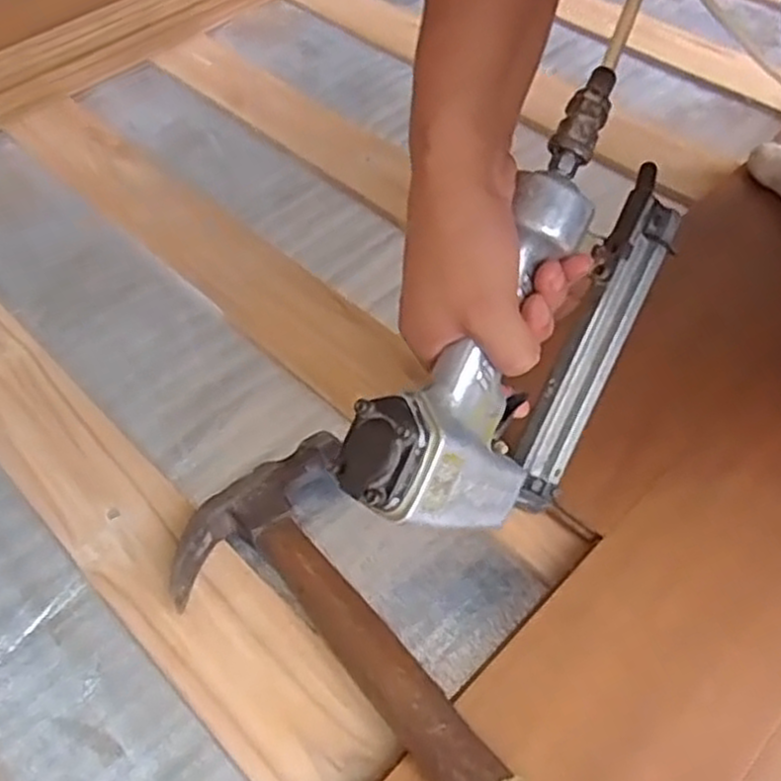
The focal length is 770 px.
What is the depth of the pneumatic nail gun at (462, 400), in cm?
44.9
